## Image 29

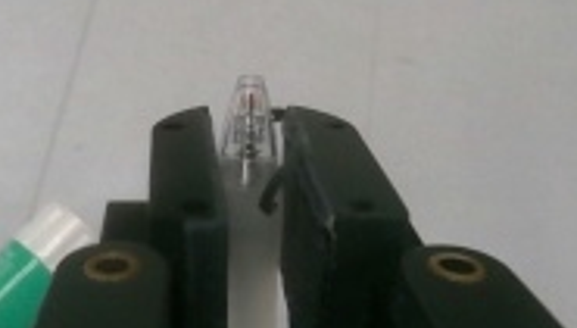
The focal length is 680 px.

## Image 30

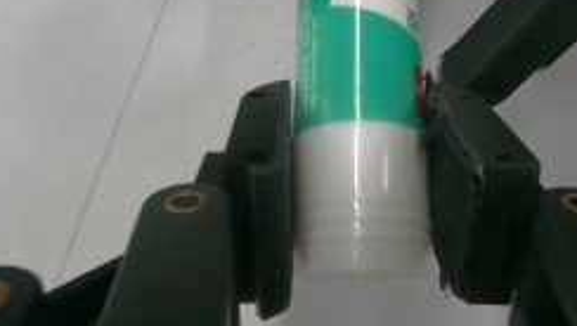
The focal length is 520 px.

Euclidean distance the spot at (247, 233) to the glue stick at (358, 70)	3.1cm
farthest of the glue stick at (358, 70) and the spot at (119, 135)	The spot at (119, 135)
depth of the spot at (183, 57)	15.6cm
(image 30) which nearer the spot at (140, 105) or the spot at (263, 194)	The spot at (263, 194)
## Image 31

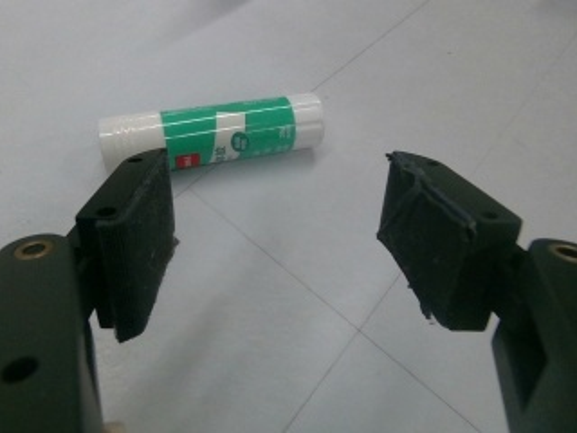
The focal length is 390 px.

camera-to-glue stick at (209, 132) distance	16.1cm
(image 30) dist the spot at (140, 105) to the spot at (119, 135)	1.1cm
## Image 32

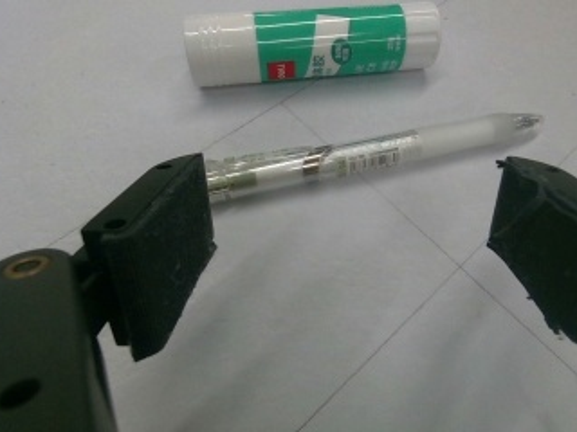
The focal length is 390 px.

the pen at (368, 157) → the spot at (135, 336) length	9.3cm
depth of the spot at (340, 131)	15.0cm
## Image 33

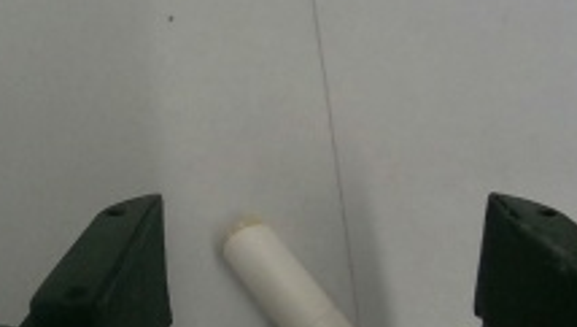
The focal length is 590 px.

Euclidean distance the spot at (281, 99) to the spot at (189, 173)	3.1cm
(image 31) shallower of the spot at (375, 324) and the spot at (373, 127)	The spot at (375, 324)
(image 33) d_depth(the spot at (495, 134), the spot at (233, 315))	2.1cm
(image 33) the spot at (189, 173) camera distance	14.5cm
